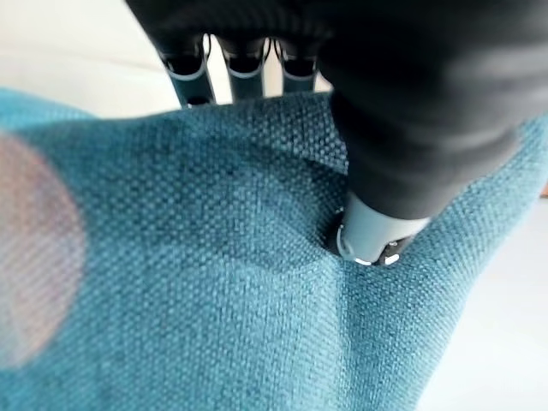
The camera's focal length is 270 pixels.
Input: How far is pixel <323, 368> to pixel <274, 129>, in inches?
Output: ~4.2 in.
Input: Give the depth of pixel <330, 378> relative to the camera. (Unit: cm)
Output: ~12.6 cm.
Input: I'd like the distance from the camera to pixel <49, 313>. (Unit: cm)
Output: ~9.5 cm.
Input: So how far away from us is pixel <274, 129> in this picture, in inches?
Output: ~3.7 in.
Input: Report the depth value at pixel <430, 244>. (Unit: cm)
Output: ~11.3 cm.
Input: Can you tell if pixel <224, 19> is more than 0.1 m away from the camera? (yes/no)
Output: No.
